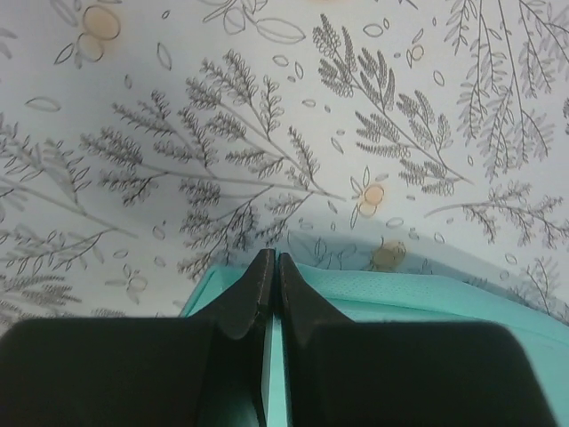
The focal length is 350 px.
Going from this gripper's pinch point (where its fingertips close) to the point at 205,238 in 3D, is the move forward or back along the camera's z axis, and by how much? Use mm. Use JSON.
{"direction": "forward", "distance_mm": 20}

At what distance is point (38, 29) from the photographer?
127 millimetres

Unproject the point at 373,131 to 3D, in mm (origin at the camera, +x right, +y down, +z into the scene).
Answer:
(45, -40, 164)

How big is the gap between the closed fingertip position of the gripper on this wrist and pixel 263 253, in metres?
0.013

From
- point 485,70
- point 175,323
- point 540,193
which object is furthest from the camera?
point 540,193

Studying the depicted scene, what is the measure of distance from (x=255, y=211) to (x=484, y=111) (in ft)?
0.406

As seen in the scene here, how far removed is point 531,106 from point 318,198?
0.118 m

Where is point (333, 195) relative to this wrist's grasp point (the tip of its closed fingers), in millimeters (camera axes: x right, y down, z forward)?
(29, -29, 23)

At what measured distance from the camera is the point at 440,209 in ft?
0.614

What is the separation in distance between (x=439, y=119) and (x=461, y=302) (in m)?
0.101

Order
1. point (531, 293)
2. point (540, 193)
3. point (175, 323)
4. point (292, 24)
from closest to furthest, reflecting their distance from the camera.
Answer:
point (175, 323)
point (292, 24)
point (540, 193)
point (531, 293)

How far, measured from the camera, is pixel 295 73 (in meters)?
0.149

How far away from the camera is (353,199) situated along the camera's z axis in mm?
175

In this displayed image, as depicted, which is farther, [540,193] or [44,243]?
[540,193]

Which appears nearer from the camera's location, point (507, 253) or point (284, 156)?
point (284, 156)

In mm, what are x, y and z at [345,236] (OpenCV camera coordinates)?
(35, 10, 183)

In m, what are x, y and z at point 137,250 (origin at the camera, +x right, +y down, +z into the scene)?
(-0.067, 0.016, 0.165)

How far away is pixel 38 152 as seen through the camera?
0.142 m

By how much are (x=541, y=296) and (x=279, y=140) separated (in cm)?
20.5

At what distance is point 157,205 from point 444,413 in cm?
14.9

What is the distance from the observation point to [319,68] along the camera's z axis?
0.491 feet

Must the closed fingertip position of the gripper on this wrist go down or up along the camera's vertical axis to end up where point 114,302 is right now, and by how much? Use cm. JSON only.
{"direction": "down", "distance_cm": 2.4}

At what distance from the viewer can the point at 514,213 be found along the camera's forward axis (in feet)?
0.647

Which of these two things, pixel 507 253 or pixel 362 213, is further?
pixel 507 253

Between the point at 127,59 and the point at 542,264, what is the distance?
10.08 inches

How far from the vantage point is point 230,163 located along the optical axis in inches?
6.21

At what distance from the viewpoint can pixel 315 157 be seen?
16.4 cm
